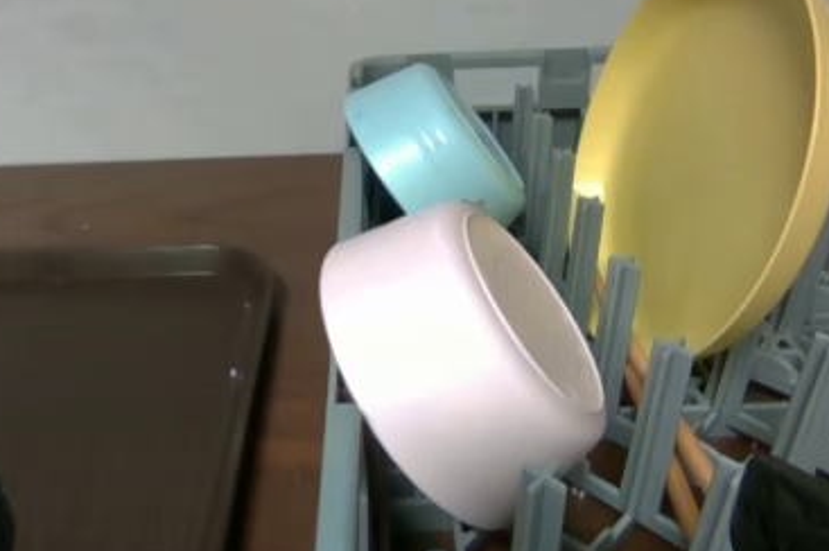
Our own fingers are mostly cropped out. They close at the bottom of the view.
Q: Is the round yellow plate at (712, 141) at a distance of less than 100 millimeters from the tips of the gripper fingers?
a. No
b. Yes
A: a
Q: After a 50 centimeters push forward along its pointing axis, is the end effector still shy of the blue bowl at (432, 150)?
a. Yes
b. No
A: b
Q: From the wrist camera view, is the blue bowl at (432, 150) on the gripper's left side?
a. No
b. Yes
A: a
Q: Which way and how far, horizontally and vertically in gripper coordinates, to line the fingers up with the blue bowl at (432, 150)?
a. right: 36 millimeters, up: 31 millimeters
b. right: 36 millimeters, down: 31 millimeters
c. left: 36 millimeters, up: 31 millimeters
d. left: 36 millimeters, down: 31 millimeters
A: b
